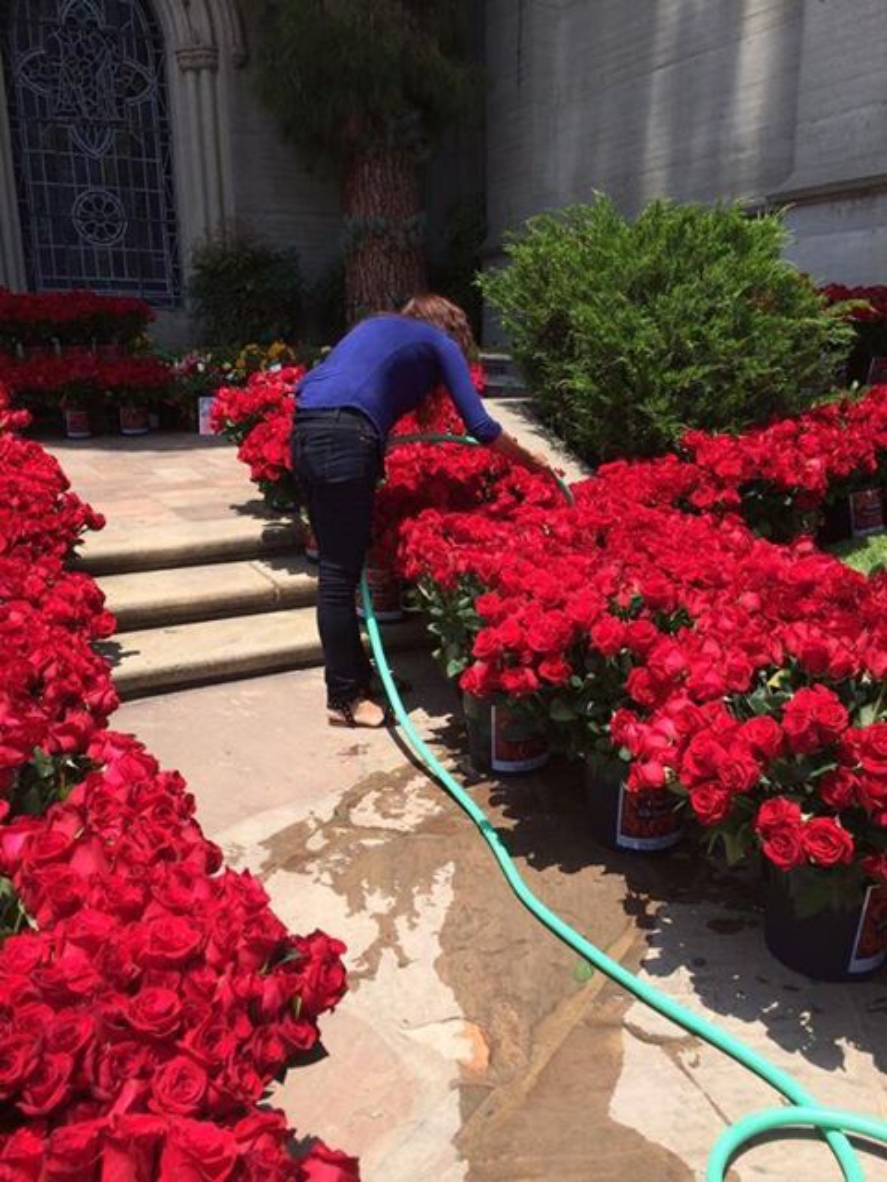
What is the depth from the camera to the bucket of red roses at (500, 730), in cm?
326.6
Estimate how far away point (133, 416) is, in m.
8.414
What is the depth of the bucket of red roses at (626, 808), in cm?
280.3
